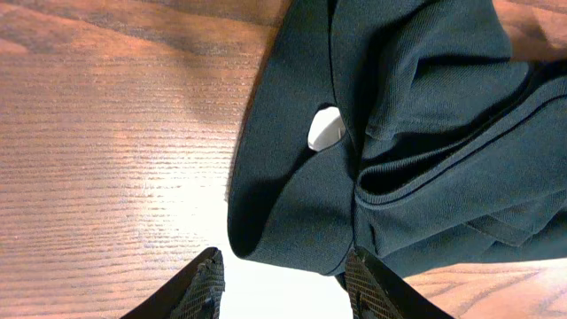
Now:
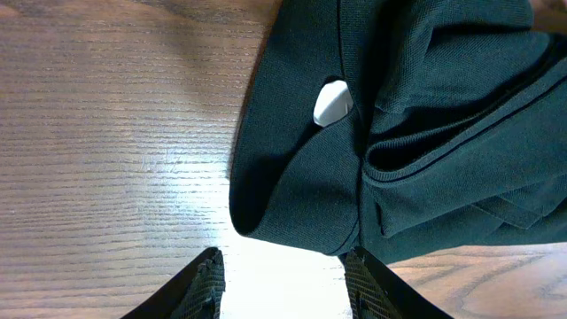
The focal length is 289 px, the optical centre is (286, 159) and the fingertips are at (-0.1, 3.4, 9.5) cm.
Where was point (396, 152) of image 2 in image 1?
[386, 177]
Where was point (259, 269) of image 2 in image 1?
[257, 291]
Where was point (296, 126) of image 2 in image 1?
[291, 151]
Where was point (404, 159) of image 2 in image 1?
[394, 184]
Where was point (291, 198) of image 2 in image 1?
[287, 221]
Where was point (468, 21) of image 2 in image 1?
[451, 53]
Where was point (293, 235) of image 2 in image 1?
[290, 257]
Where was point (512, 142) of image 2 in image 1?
[498, 164]
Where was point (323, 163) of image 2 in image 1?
[318, 186]
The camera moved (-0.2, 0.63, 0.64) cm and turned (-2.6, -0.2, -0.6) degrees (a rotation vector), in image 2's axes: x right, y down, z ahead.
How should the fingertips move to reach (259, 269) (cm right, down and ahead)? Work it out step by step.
In image 1: (257, 291)
Lens distortion: small
Without the rotation = (257, 291) rotated by (2.6, 0.2, 0.6) degrees = (257, 275)
Disparity in y = 275 - 269 = 6 px, too small to triangulate
Estimated depth ~ 20.6 cm
Right of the camera = (x - centre x) * depth / focal length = (259 - 286) * 20.6 / 289 = -1.9 cm
Down from the camera = (y - centre y) * depth / focal length = (269 - 159) * 20.6 / 289 = 7.8 cm
From the fingertips = (right, down, depth) - fingertips = (-1.9, 7.8, 20.6) - (-0.1, 3.4, 9.5) = (-1.8, 4.4, 11.1) cm
Between the fingers? no
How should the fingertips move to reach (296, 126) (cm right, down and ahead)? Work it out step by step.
In image 1: (291, 151)
Lens distortion: small
Without the rotation = (291, 151) rotated by (2.6, 0.2, 0.6) degrees = (292, 138)
Disparity in y = 138 - 126 = 12 px
Pixels from centre = 138 - 159 = -21 px
Depth = (focal length * move down - pixels from centre * move ahead) / disparity = (289 * 0.63 - (-21) * 0.64) / 12 = (182.07 - (-13.44)) / 12 = 195.51 / 12 = 16.3 cm
Right of the camera = (x - centre x) * depth / focal length = (296 - 286) * 16.3 / 289 = 0.6 cm
Down from the camera = (y - centre y) * depth / focal length = (126 - 159) * 16.3 / 289 = -1.9 cm
From the fingertips = (right, down, depth) - fingertips = (0.6, -1.9, 16.3) - (-0.1, 3.4, 9.5) = (0.7, -5.3, 6.8) cm
Between the fingers? no
